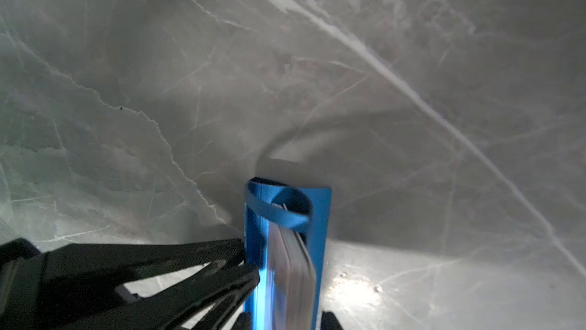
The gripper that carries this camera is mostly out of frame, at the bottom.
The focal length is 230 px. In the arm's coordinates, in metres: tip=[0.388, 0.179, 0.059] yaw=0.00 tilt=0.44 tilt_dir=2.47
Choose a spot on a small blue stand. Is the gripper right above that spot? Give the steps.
Small blue stand: pixel (322, 215)
Where the gripper would land: (306, 269)
Error right in the image ~ 0.009 m
Error up in the image ~ 0.033 m
Image right, in the arm's axes = (cos(yaw), sin(yaw)) = (cos(0.00), sin(0.00)) = (1.000, 0.000)
Image up, in the arm's axes = (-sin(yaw), cos(yaw)) = (0.000, 1.000)
Move = error right * image right + error up * image up = 0.009 * (1.000, 0.000) + 0.033 * (0.000, 1.000) = (0.009, 0.033) m
Target = tip + move = (0.388, 0.179) + (0.009, 0.033) = (0.397, 0.212) m
Distance to move = sqrt(0.009**2 + 0.033**2) = 0.034 m
Lined up (within 0.02 m)? 0.034 >= 0.02, so no
